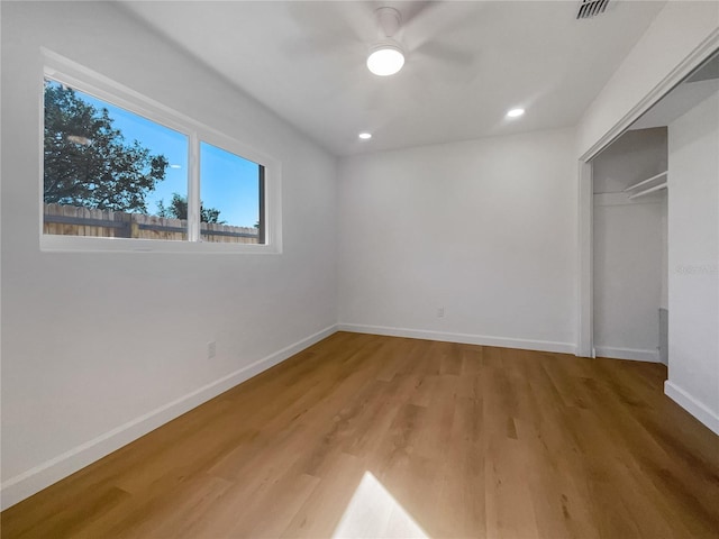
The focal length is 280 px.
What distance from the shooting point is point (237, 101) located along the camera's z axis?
2516 mm

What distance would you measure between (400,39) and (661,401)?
11.0 feet

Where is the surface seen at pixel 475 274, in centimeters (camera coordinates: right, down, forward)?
(152, 7, 368)

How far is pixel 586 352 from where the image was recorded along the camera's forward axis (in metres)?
3.17

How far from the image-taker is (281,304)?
3.12 metres

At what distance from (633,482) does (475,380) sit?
4.09ft

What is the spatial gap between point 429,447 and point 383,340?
214cm

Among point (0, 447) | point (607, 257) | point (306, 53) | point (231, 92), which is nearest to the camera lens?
point (0, 447)

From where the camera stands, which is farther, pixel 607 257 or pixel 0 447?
pixel 607 257

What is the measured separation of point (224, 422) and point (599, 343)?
3926 mm

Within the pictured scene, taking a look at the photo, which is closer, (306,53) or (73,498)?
(73,498)

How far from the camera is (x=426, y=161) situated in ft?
12.6

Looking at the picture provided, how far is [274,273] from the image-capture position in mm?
3012

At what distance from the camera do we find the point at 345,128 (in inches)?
130

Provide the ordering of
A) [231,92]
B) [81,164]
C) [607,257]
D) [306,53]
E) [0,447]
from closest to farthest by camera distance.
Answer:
[0,447] < [81,164] < [306,53] < [231,92] < [607,257]

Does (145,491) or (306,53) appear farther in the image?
(306,53)

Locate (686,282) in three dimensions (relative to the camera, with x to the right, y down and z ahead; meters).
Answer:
(2.50, 0.10, 2.15)

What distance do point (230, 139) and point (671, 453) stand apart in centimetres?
384

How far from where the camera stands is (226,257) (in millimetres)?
2436

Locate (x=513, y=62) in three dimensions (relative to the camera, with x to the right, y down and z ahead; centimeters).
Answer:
(118, -158, 214)

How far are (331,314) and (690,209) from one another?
147 inches

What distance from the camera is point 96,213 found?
5.55ft

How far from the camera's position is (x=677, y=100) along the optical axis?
2047 mm
